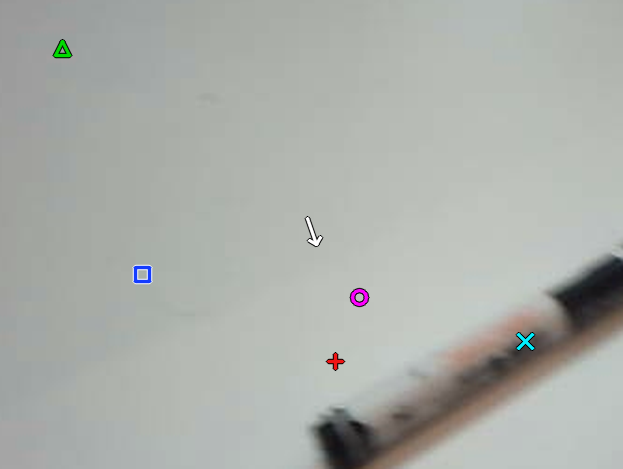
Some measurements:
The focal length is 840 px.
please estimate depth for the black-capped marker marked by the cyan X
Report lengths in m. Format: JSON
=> {"answer_m": 0.231}
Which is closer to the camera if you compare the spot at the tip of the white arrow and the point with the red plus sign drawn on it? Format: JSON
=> {"answer": "point with the red plus sign drawn on it"}
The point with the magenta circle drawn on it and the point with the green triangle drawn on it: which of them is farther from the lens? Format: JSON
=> {"answer": "point with the green triangle drawn on it"}
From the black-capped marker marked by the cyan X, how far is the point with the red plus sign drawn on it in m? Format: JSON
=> {"answer_m": 0.058}
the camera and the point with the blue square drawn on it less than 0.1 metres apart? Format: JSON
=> {"answer": false}
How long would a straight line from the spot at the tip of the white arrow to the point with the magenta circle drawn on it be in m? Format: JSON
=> {"answer_m": 0.032}
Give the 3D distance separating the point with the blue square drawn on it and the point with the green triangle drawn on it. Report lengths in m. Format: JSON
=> {"answer_m": 0.185}
